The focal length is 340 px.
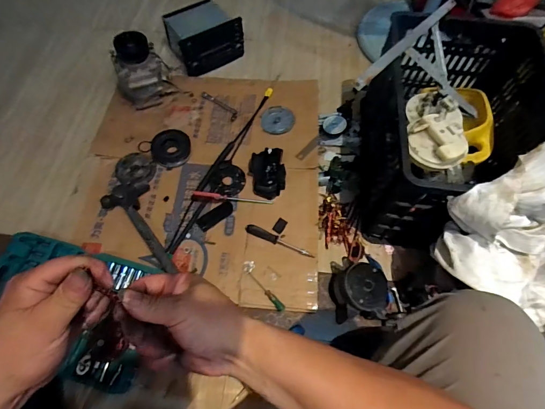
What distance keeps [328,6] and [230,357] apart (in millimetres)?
1346

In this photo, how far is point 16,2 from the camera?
1.268 m

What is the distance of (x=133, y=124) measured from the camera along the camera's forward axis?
1029 millimetres

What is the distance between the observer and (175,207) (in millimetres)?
891

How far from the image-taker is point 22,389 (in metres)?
0.251

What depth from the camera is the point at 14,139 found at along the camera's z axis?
96.9 cm

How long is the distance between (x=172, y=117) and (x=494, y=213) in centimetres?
87.0

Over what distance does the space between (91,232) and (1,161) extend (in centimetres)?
35.5

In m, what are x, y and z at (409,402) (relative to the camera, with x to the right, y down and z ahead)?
(0.100, 0.146, 0.259)

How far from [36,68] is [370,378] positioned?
1357 millimetres

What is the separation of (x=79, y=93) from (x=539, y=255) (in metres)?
1.314

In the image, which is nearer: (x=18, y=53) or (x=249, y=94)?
(x=249, y=94)

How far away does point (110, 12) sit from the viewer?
1388 millimetres

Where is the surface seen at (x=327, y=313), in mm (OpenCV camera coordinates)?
(124, 248, 792)

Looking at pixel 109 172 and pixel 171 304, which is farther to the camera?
pixel 109 172

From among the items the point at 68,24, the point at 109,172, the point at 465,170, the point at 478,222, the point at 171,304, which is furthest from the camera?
the point at 68,24

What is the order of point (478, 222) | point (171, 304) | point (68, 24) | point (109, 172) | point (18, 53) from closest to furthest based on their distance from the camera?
1. point (171, 304)
2. point (478, 222)
3. point (109, 172)
4. point (18, 53)
5. point (68, 24)

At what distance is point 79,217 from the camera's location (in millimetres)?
867

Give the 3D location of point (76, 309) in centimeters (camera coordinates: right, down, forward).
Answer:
(-15.4, 8.3, 26.3)

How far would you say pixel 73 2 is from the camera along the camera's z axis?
4.483ft

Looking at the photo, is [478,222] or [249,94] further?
[249,94]

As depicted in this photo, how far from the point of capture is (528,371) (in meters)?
0.316

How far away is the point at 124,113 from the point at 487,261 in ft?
3.350
